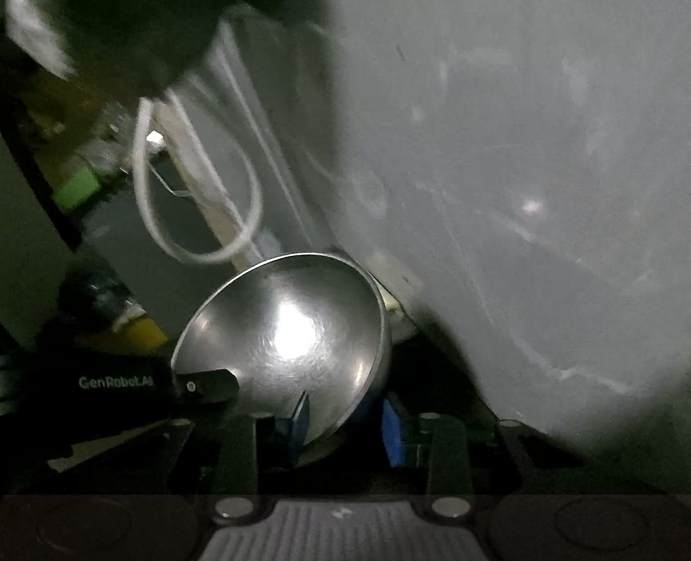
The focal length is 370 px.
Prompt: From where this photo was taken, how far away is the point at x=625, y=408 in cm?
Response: Its depth is about 8.0 cm.

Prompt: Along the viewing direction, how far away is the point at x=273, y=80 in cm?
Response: Depth: 27.1 cm.

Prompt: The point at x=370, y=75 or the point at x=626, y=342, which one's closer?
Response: The point at x=626, y=342 sits closer.

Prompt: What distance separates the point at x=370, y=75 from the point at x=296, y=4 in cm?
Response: My estimate is 6.7 cm.

